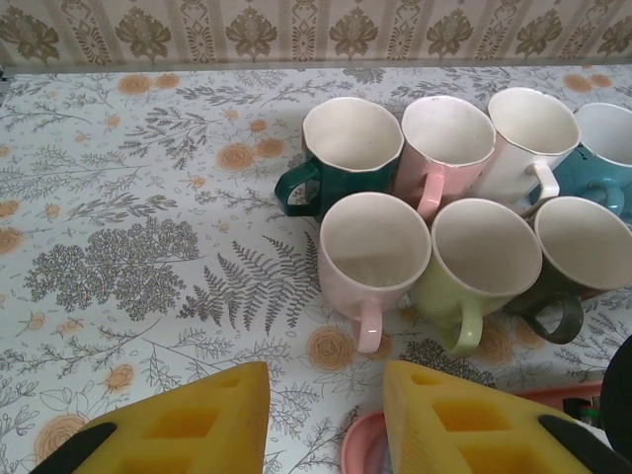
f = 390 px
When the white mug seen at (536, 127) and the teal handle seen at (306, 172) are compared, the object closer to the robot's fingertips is the teal handle.
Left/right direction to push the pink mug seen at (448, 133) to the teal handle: left.
